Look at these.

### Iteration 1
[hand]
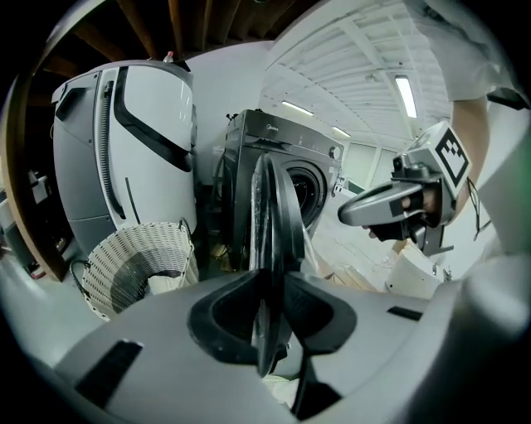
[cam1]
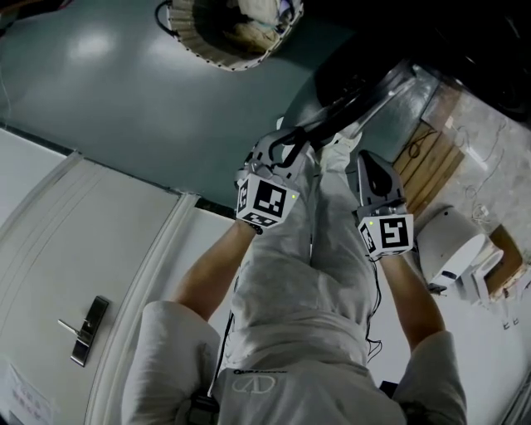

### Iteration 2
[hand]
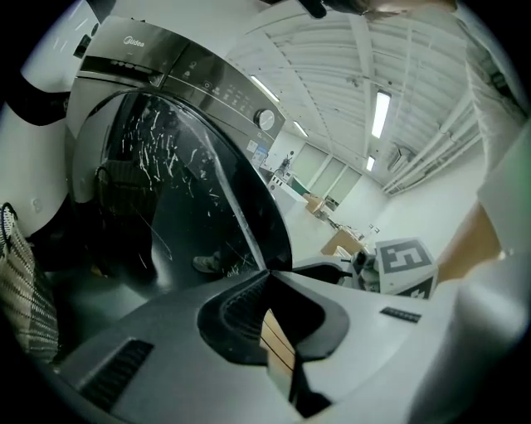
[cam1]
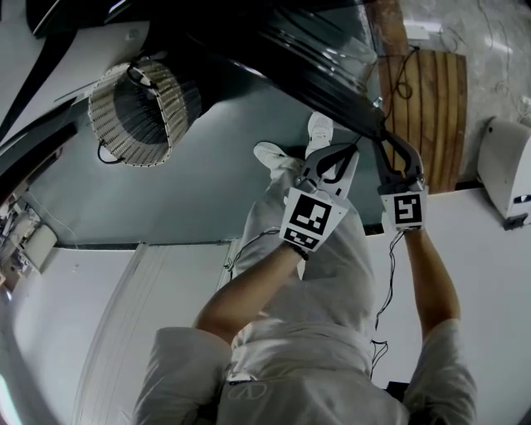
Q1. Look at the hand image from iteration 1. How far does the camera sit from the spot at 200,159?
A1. The estimated depth of the spot at 200,159 from the camera is 144.5 cm.

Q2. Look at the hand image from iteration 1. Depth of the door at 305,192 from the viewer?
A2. The range from the camera to the door at 305,192 is 69.6 cm.

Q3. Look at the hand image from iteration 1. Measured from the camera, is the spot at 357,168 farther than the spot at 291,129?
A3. yes

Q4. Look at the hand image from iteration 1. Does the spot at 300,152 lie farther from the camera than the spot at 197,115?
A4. no

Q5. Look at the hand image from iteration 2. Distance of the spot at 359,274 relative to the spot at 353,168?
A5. The distance from the spot at 353,168 to the spot at 359,274 is 535.7 cm.

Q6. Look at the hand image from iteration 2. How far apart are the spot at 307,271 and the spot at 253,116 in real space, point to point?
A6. The distance of the spot at 307,271 from the spot at 253,116 is about 41.1 cm.

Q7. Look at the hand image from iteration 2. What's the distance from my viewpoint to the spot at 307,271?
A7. The camera's distance to the spot at 307,271 comes out to 17.5 cm.

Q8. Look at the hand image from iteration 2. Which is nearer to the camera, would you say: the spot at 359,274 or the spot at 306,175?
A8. Out of the spot at 359,274 and the spot at 306,175, closest to the camera is the spot at 359,274.

